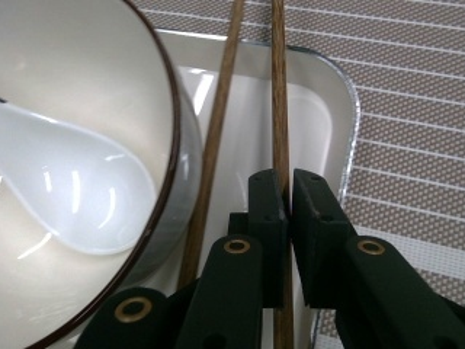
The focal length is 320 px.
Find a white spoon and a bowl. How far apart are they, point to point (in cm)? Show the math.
White spoon: pixel (79, 181), depth ≈ 12.2 cm
Bowl: pixel (64, 60), depth ≈ 11.7 cm
Gap in the image plane ≈ 4.5 cm
Depth gap = 12.2 - 11.7 = 0.5 cm
Distance = √(gap in the image plane² + depth gap²) = √(4.5² + 0.5²) = 4.5 cm
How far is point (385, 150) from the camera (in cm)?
13.9
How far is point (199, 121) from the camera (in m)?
0.152
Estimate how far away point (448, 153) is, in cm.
13.5
